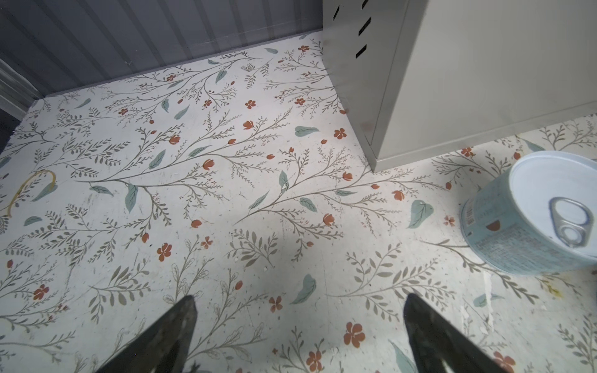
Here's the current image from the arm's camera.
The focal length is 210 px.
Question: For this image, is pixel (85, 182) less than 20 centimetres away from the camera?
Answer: No

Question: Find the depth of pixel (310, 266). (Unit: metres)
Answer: 0.196 metres

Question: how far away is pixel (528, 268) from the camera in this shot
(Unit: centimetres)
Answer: 15.8 centimetres

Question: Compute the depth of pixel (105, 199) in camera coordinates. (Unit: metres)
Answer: 0.259 metres

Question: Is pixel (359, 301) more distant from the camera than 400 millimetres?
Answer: No

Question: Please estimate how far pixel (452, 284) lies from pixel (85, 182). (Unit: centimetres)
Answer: 42.9 centimetres

